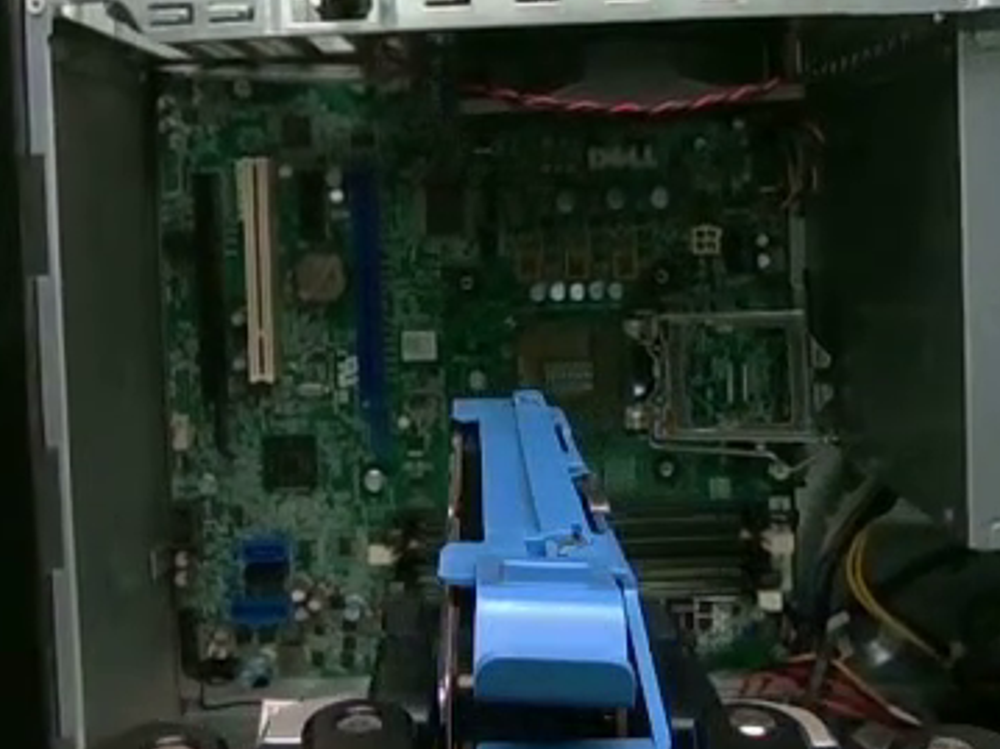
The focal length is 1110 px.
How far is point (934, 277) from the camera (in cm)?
30.0
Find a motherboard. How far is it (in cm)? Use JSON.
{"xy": [388, 249], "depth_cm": 42.9}
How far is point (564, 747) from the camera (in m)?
0.117
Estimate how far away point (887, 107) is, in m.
0.333
